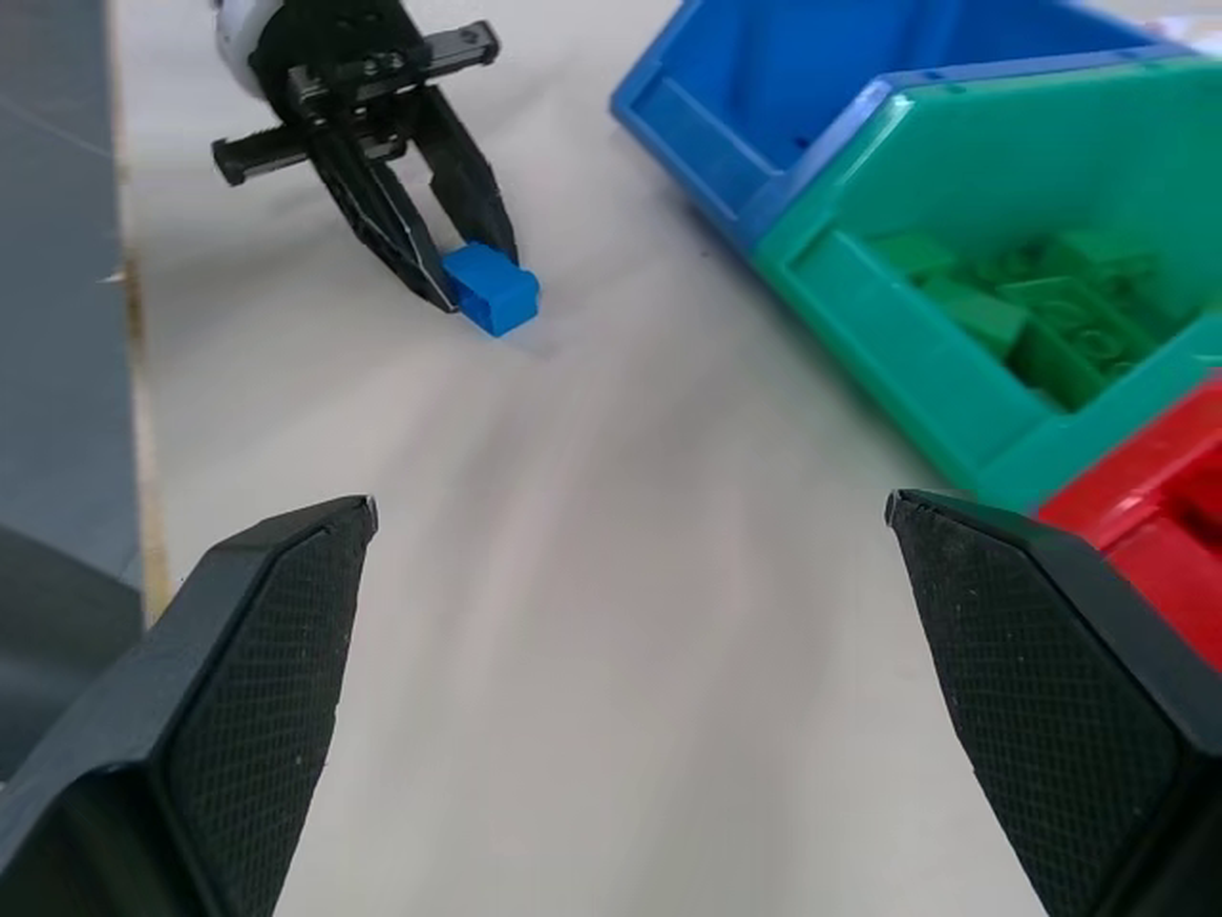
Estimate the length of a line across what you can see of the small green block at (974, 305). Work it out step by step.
True span ≈ 3.0 cm
Endpoints: (938, 278), (1018, 338)
Span in the image = √((1018 − 938)² + (338 − 278)²) = 100 px
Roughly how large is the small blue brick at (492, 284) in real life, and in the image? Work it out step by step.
True span ≈ 3.5 cm
Endpoints: (471, 244), (516, 327)
Span in the image = √((516 − 471)² + (327 − 244)²) = 94 px
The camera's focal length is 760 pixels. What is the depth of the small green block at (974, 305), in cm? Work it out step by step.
Depth = focal length × true span / span in the image = 760 × 3.0 / 100 = 22.8 cm
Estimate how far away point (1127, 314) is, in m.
0.26
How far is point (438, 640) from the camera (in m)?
0.19
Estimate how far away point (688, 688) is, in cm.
18.0
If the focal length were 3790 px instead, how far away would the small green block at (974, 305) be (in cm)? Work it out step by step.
Depth = focal length × true span / span in the image = 3790 × 3.0 / 100 = 113.7 cm
